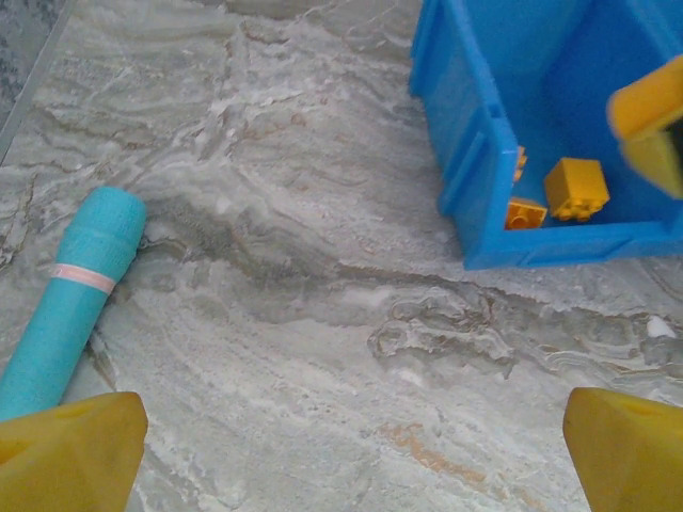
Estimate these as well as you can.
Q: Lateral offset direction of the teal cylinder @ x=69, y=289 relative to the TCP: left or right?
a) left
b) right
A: a
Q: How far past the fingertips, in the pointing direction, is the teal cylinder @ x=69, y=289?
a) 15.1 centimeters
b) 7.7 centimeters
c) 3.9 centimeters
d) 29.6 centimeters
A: a
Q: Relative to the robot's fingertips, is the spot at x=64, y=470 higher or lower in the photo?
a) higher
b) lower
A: b
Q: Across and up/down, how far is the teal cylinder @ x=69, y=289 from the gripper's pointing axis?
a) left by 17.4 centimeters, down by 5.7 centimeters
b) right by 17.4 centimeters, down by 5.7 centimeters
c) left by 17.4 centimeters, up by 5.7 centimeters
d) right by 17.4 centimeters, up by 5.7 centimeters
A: a
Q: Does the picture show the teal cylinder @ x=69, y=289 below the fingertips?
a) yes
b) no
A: b
